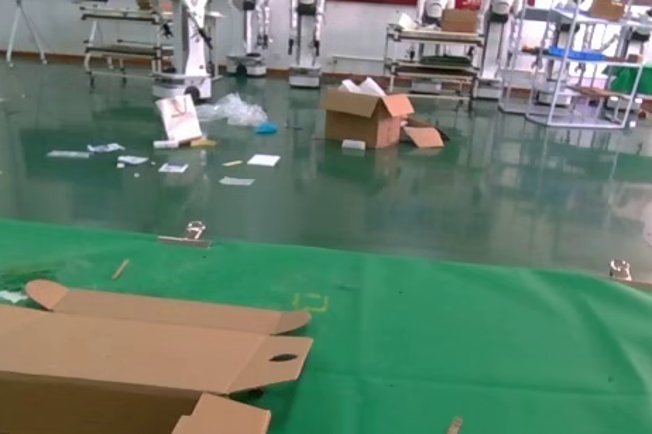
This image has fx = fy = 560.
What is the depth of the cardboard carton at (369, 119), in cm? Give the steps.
Physical size ≈ 56.7 cm
Opposite edges: (326, 115), (399, 122)
Size in the image = sqrt((399 - 326)^2 + (122 - 115)^2) = 73 px
Depth = focal length * physical size / size in the image = 560 * 56.7 / 73 = 435.0 cm
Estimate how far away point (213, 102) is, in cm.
522.5
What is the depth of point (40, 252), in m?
0.70
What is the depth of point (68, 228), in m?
0.77
